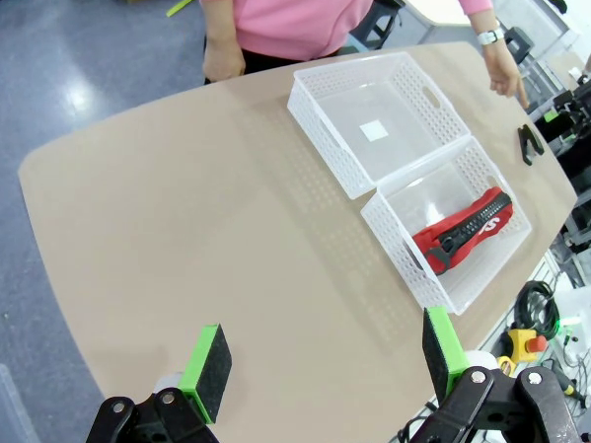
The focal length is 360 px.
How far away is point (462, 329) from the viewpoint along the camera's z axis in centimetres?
52.9

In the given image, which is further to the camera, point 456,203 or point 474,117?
point 474,117

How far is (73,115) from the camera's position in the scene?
1403 mm

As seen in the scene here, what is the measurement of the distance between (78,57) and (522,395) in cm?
211.0

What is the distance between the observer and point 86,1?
1.693 m

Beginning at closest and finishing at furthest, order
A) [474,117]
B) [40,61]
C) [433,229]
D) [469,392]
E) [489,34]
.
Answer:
[469,392] < [433,229] < [489,34] < [474,117] < [40,61]

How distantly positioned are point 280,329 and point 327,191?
21.9 centimetres

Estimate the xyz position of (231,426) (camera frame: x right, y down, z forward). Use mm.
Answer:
(-76, 243, 371)

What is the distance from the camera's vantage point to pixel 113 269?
0.397 m

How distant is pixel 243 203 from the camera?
0.488 m

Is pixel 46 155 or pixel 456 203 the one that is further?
pixel 456 203

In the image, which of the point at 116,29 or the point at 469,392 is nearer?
the point at 469,392

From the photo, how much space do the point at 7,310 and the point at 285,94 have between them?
50.21 inches

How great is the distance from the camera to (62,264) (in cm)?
37.5

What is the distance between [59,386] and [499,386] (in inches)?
54.42

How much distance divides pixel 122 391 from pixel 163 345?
7.6 centimetres

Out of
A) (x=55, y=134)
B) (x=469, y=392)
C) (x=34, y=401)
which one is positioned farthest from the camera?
(x=55, y=134)

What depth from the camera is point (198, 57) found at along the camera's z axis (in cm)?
173.7

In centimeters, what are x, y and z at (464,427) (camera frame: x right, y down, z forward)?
(4.0, 4.8, 6.8)

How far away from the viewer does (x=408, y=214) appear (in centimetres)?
57.6

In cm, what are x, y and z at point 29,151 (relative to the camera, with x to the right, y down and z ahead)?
(-119.2, -31.5, 126.6)

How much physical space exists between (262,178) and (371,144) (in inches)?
8.46

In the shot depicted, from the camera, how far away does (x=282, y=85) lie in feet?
1.956
